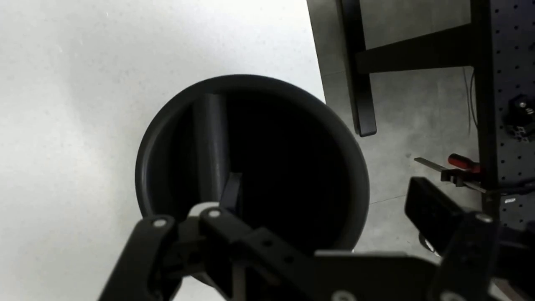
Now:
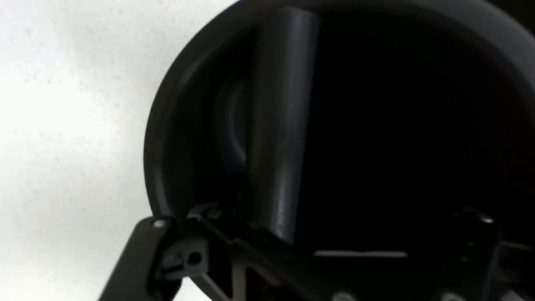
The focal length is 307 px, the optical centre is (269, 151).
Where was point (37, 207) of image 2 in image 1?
[52, 243]
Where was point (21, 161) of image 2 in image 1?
[39, 208]
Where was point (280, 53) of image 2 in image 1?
[205, 116]
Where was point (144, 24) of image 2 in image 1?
[129, 99]
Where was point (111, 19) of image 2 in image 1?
[105, 97]
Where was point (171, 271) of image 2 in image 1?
on the gripper
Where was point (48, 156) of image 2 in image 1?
[60, 201]
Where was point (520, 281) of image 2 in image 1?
on the gripper
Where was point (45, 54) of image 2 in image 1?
[58, 126]
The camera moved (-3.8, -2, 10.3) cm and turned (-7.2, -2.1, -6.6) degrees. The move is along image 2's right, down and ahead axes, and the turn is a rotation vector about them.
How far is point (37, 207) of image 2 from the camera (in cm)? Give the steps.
Same point in image 1: (52, 243)
Lens distortion: small
With the camera's turn undone = (52, 243) rotated by (7.2, 2.1, 6.6) degrees = (67, 177)
Disparity in x = 67 − 37 = 30 px
Pixels from centre = 67 − 269 = -202 px
Depth = (focal length × move right − pixels from centre × move ahead) / disparity = (307 × (-3.8) − (-202) × 10.3) / 30 = (-1166.6 − (-2080.6)) / 30 = 914 / 30 = 30.5 cm
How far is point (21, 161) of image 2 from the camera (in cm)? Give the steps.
Same point in image 1: (39, 208)
Lens distortion: small
With the camera's turn undone = (39, 208) rotated by (7.2, 2.1, 6.6) degrees = (56, 143)
Disparity in x = 56 − 21 = 35 px
Pixels from centre = 56 − 269 = -213 px
Depth = (focal length × move right − pixels from centre × move ahead) / disparity = (307 × (-3.8) − (-213) × 10.3) / 35 = (-1166.6 − (-2193.9)) / 35 = 1027.3 / 35 = 29.4 cm
